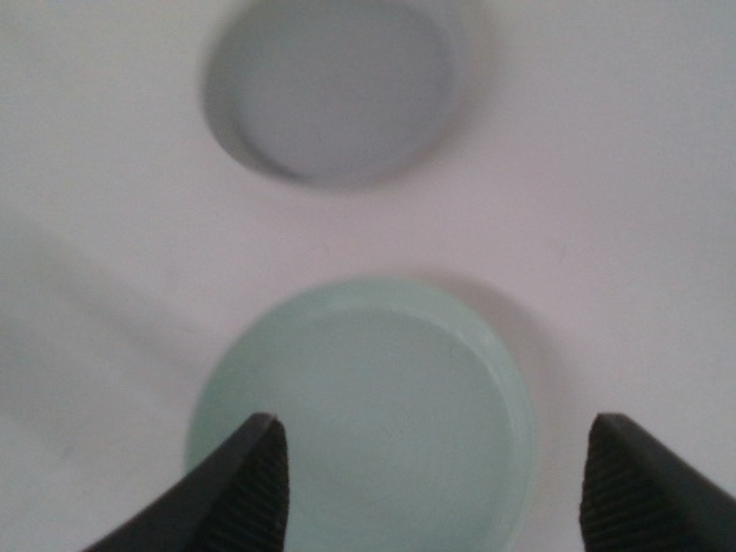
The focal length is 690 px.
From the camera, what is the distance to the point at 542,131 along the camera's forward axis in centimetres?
43.1

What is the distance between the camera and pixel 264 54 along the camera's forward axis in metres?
0.510

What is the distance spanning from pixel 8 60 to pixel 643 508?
0.619 meters

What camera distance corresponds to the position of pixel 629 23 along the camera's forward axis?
450 mm

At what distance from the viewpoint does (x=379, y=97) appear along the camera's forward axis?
1.542 ft

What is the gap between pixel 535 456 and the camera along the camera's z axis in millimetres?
338

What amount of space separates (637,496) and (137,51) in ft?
1.771

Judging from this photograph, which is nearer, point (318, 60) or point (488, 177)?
point (488, 177)

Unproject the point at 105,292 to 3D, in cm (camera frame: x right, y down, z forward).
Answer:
(-16.9, 1.0, 45.3)

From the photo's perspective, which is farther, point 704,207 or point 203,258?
point 203,258

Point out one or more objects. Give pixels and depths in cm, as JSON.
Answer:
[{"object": "mint green bowl", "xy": [368, 414], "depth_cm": 37.3}, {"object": "grey bowl", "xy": [335, 88], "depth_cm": 48.2}]

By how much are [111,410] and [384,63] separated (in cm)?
28.6

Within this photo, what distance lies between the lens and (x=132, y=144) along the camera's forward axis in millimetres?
504

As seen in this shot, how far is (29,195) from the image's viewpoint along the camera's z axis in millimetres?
505

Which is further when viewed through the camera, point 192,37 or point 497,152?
point 192,37

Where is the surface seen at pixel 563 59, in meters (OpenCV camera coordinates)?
(0.127, -0.141, 0.450)

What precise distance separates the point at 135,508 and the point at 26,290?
0.174 metres

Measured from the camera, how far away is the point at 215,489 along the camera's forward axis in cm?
8.8
